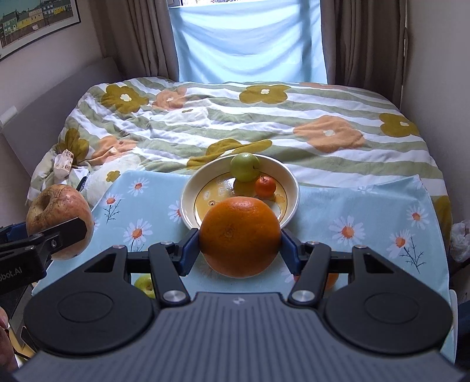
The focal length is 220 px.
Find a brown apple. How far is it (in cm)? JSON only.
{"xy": [59, 203], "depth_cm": 13.5}
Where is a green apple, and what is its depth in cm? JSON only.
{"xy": [245, 163], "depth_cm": 39.3}
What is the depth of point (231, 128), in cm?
95.2
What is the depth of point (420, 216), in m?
0.30
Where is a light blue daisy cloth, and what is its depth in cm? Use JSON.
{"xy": [392, 218], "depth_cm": 31.5}
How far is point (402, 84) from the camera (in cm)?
101.4
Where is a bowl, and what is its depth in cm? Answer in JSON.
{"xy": [213, 174], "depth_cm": 43.2}
